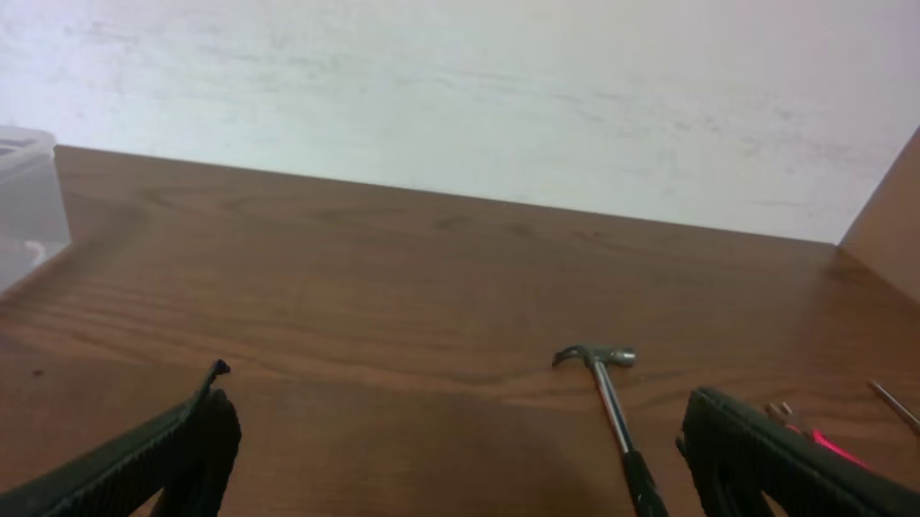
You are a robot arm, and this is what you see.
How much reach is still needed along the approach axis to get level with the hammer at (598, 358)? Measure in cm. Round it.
23 cm
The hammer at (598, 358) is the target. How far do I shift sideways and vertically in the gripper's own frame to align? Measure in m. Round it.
right 0.11 m, down 0.15 m
